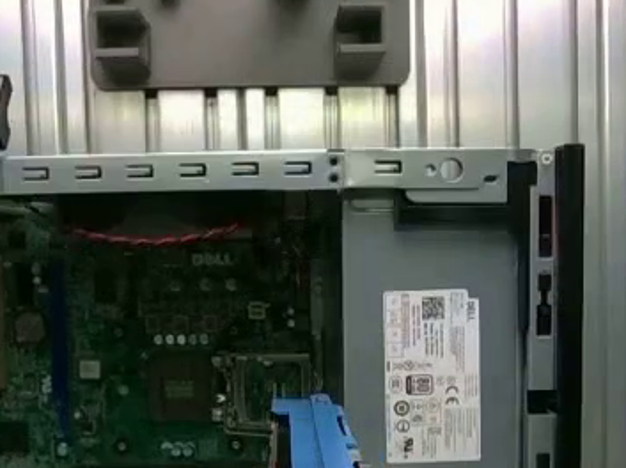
Q1. Quick check: is the square chip @ (179,378) less than 20 mm wide? Write 1 for yes and 0 for no.
A1. 0

Q2. Centring the square chip @ (179,378) horizontally in the frame: does it need to travel right or left?
A2. Right

